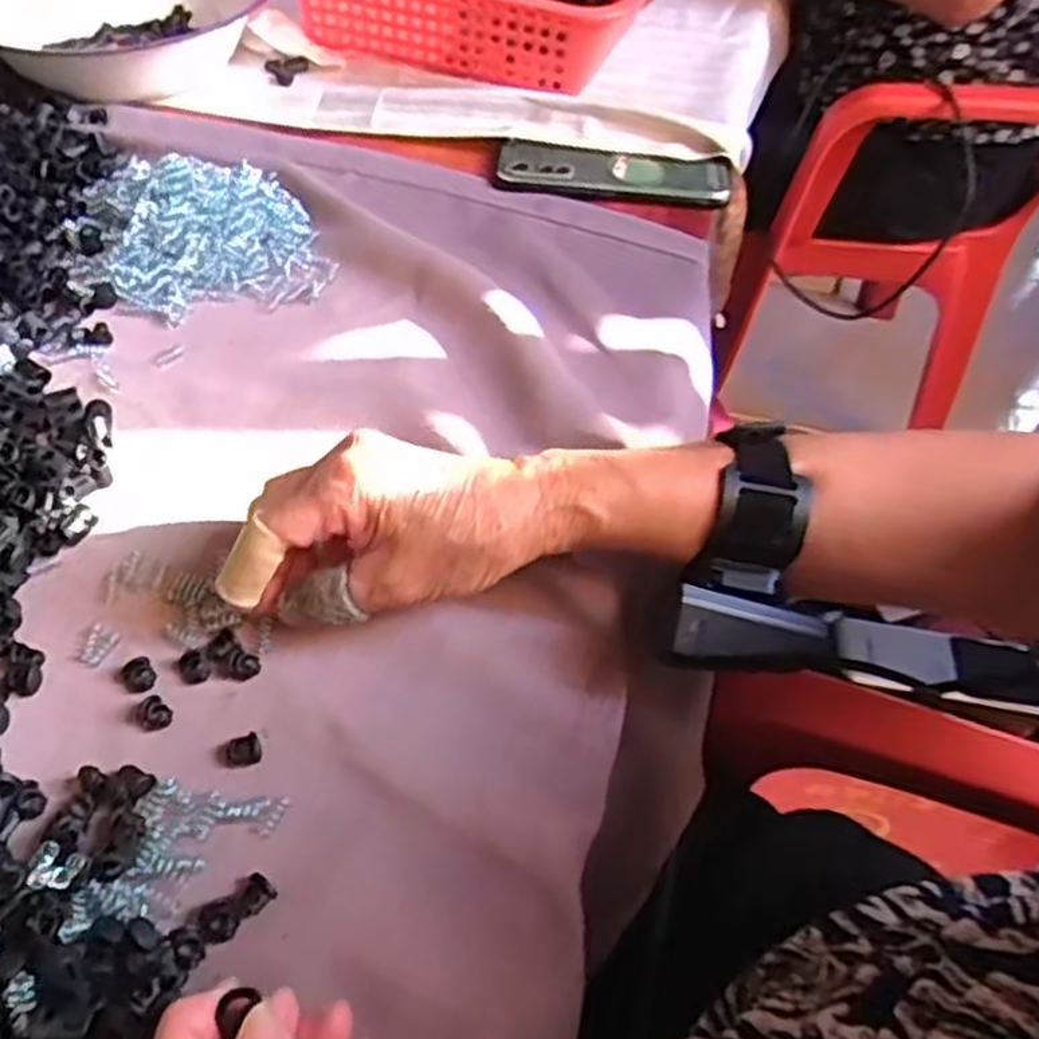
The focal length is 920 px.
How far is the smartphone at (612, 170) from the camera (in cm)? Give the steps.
Edge pixels: (494, 165), (731, 185)
Real size across the view ≈ 16.8 cm
Size in pixels = √((731 − 494)² + (185 − 165)²) = 238 px
Distance = focal length × real size ÷ size in pixels = 920 × 16.8 ÷ 238 = 64.9 cm
